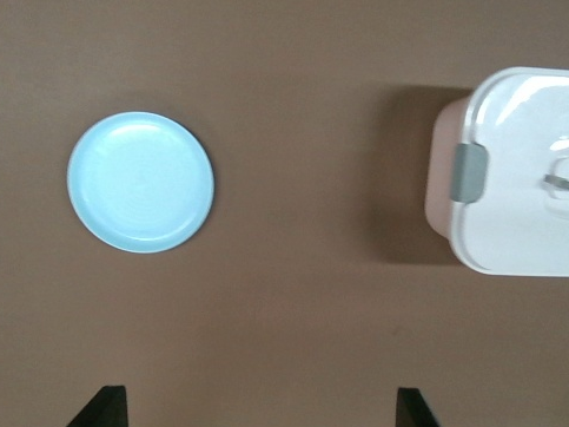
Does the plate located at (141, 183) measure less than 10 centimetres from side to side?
No

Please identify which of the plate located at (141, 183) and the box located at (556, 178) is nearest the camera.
The box

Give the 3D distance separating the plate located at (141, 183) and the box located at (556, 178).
519 millimetres

